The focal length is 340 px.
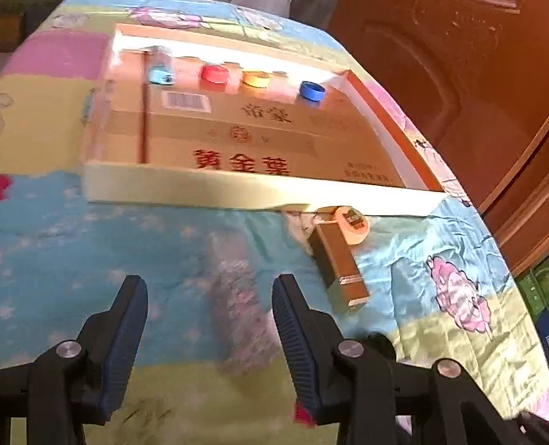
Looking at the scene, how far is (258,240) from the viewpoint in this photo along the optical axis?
0.22 m

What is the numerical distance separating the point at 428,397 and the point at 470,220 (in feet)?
1.15

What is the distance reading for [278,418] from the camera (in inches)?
5.98

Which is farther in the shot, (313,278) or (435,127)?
(435,127)

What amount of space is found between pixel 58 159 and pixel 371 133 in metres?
0.32

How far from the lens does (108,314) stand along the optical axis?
0.288 ft

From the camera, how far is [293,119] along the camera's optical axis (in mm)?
319

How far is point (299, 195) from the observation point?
0.764 ft

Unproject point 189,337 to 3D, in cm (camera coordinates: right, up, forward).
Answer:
(-4.1, -5.9, 16.2)

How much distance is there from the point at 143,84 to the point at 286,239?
0.613 feet

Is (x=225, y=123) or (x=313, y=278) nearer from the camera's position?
(x=313, y=278)

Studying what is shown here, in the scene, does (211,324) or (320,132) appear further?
(320,132)

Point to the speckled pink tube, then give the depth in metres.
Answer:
[236, 307], 0.164 metres

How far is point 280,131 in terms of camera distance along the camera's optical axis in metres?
0.30

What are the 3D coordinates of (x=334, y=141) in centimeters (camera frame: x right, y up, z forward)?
(6.1, 7.8, 32.6)

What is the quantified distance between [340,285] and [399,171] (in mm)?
194

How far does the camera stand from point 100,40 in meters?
0.32

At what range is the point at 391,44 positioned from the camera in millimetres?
814
